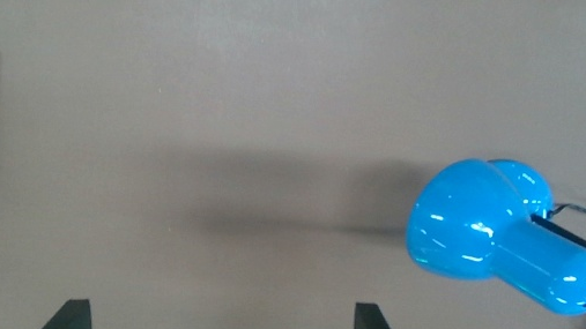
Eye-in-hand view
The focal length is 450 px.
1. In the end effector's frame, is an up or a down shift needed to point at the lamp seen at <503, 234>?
Down.
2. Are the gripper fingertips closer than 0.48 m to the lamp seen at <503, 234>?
Yes.
